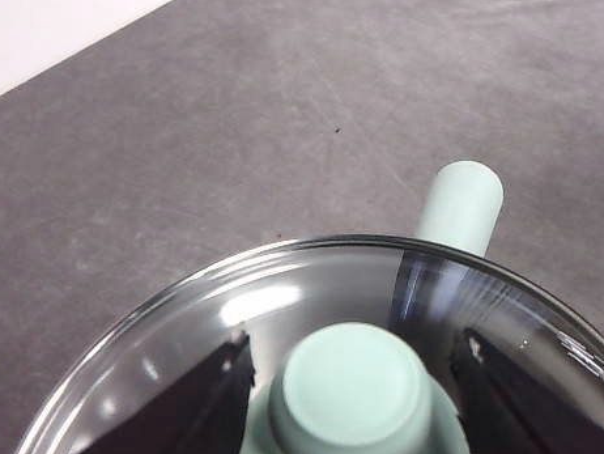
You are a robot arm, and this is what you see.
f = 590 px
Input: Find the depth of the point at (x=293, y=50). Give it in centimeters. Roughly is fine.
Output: That's 58 cm.
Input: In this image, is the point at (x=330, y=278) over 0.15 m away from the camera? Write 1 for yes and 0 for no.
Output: 1
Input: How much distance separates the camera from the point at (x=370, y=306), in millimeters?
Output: Estimated at 190 mm.
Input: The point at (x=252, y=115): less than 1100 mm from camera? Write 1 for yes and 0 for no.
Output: 1
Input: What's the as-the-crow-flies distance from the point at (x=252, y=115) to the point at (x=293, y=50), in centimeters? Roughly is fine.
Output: Straight line: 12 cm.
